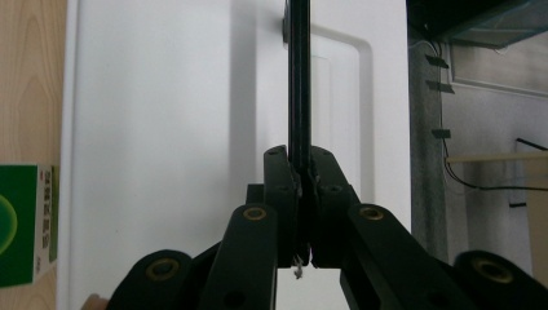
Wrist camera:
The scene depth at pixel [445, 193] is one hundred forty centimetres.
Along the camera's viewing axis, pixel [526, 248] is one hundred sixty-seven centimetres out.
The photo places pixel [341, 212] at a depth of eight centimetres.
The segment joining pixel [445, 193] and pixel [526, 248] has a length of eighty centimetres.
